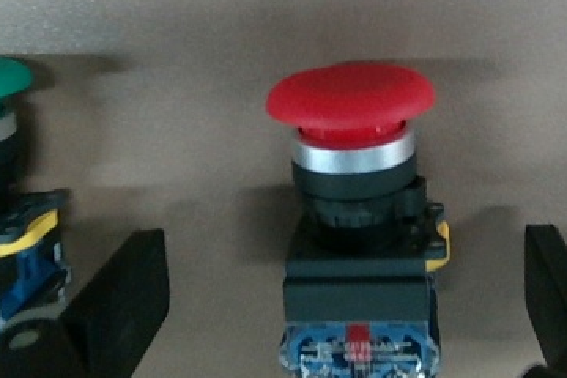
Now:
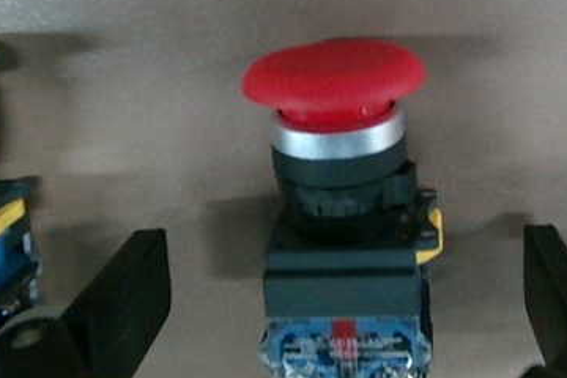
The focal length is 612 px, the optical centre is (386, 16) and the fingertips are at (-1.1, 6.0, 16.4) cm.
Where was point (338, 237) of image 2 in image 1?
[353, 246]
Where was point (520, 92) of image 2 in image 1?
[522, 112]
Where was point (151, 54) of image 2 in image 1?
[178, 75]
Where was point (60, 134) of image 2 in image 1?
[90, 149]
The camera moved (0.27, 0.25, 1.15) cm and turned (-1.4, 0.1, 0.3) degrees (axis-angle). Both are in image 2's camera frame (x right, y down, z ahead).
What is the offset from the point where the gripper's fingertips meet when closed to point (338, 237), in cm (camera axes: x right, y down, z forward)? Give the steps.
Match in image 1: (353, 246)
Lens distortion: small
With the camera's turn undone = (353, 246) rotated by (1.4, -0.1, -0.3) degrees = (353, 229)
Parallax in x = 353 − 338 = 15 px
Pixels from centre = 353 − 386 = -33 px
Depth = (focal length × move right − pixels from centre × move ahead) / parallax = (612 × 0.27 − (-33) × 1.15) / 15 = (165.24 − (-37.95)) / 15 = 203.19 / 15 = 13.5 cm
Right of the camera = (x − centre x) × depth / focal length = (338 − 386) × 13.5 / 612 = -1.1 cm
Down from the camera = (y − centre y) × depth / focal length = (237 − 16) × 13.5 / 612 = 4.9 cm
Offset = (right, down, depth) − fingertips = (-1.1, 4.9, 13.5) − (-1.1, 6.0, 16.4) = (0.0, -1.1, -2.9) cm
Is that point where the fingertips would close? maybe
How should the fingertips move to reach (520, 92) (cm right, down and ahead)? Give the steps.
Match in image 1: (522, 112)
Lens distortion: small
With the camera's turn undone = (522, 112) rotated by (1.4, -0.1, -0.3) degrees = (521, 96)
Parallax in y = 96 − 92 = 4 px, too small to triangulate
Estimated depth ≈ 15.1 cm
Right of the camera = (x − centre x) × depth / focal length = (520 − 386) × 15.1 / 612 = 3.3 cm
Down from the camera = (y − centre y) × depth / focal length = (92 − 16) × 15.1 / 612 = 1.9 cm
Offset = (right, down, depth) − fingertips = (3.3, 1.9, 15.1) − (-1.1, 6.0, 16.4) = (4.4, -4.1, -1.3) cm
Is that point where the fingertips would close? no
